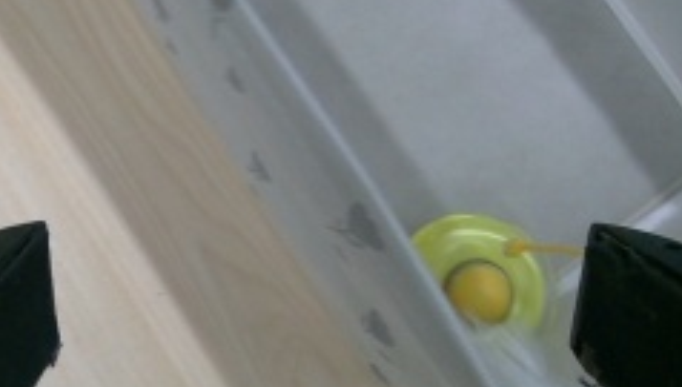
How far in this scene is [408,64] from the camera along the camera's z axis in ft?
1.364

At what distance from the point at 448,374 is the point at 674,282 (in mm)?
152

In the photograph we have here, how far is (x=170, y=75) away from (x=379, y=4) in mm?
145

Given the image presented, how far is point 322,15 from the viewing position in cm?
41.0

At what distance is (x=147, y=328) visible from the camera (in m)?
0.366

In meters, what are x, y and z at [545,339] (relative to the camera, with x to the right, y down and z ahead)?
(0.120, 0.087, 0.387)

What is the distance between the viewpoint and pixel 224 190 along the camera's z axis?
1.270 feet

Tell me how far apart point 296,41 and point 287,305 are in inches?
6.63

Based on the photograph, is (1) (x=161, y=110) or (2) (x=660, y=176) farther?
(2) (x=660, y=176)

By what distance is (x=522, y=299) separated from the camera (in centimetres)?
38.0

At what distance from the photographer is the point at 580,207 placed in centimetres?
42.2

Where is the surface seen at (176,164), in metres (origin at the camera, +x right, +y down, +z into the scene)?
(-0.104, -0.018, 0.384)

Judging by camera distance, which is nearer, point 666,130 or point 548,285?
point 548,285

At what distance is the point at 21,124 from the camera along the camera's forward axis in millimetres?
370

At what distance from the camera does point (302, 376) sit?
1.246 feet

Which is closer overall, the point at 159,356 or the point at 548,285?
the point at 159,356

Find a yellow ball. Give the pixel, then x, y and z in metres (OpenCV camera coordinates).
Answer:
(477, 285), at (0.076, 0.053, 0.368)

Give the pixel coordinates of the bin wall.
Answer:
(285, 193)

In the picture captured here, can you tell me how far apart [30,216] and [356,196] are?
9.92 inches
